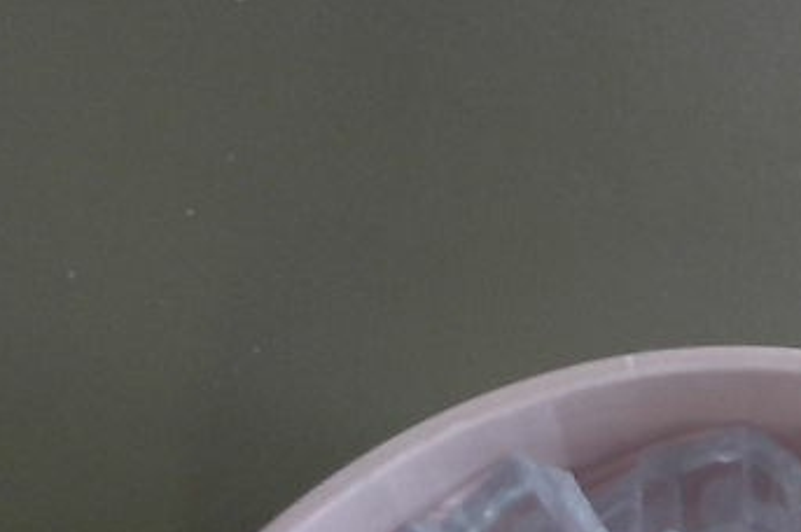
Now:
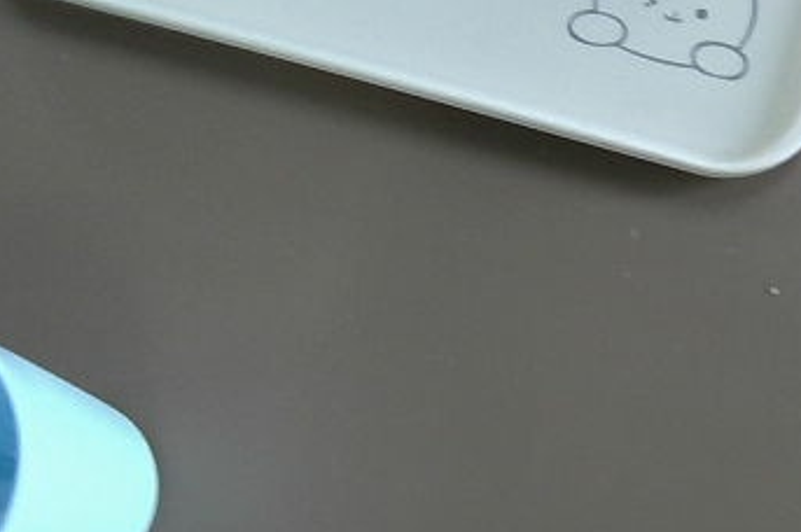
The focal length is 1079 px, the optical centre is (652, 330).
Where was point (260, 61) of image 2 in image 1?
out of view
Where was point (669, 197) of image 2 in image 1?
out of view
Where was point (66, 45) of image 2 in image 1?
out of view
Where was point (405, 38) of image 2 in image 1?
out of view
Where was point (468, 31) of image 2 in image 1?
out of view
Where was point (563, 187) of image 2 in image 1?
out of view
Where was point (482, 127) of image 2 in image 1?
out of view
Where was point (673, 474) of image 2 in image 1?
out of view
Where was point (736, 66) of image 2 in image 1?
out of view
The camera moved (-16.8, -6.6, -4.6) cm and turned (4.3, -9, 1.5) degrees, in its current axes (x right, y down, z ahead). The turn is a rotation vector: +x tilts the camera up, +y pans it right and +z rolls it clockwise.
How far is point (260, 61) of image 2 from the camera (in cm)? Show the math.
Same point in image 1: out of view, so can't triangulate
Estimated depth: about 35.8 cm
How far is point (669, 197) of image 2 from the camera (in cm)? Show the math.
Same point in image 1: out of view, so can't triangulate
Estimated depth: about 34.0 cm
